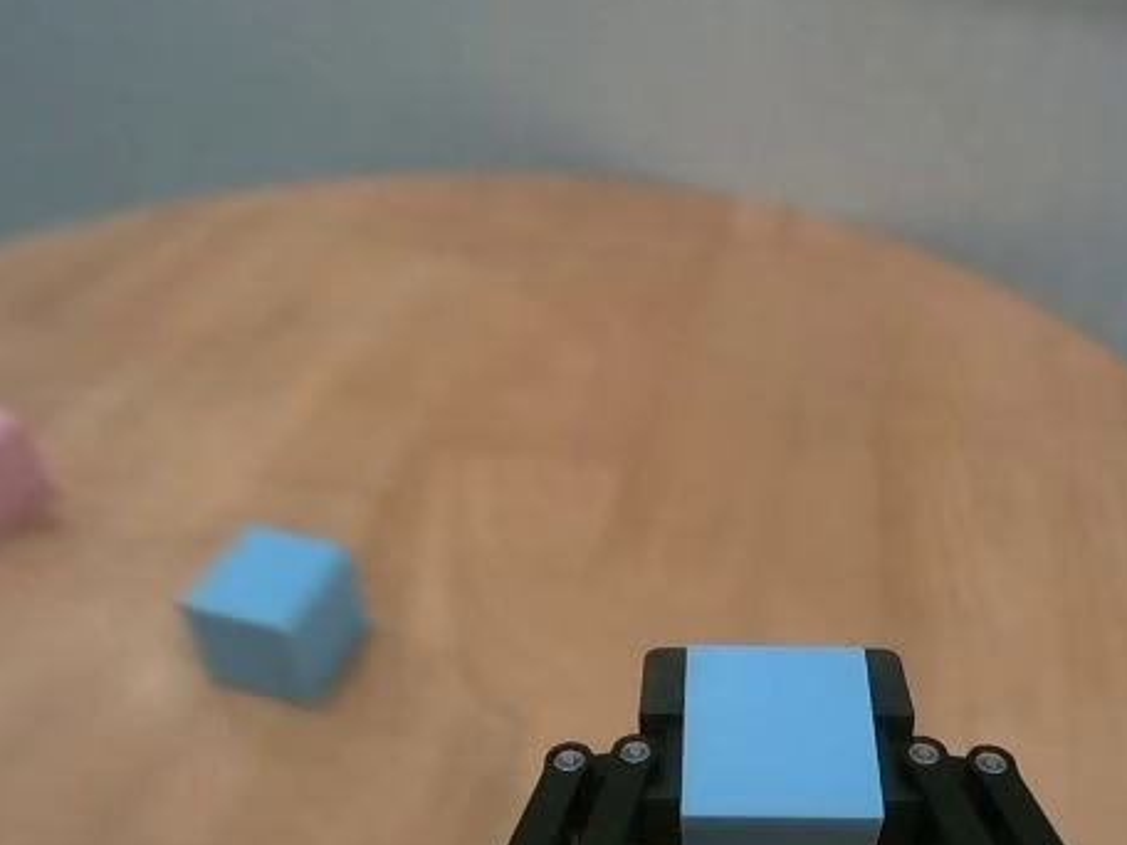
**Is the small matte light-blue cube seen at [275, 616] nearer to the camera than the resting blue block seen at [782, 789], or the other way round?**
the resting blue block

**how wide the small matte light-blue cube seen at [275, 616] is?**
1.8in

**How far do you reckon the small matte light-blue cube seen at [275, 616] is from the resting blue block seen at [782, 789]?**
6.1in

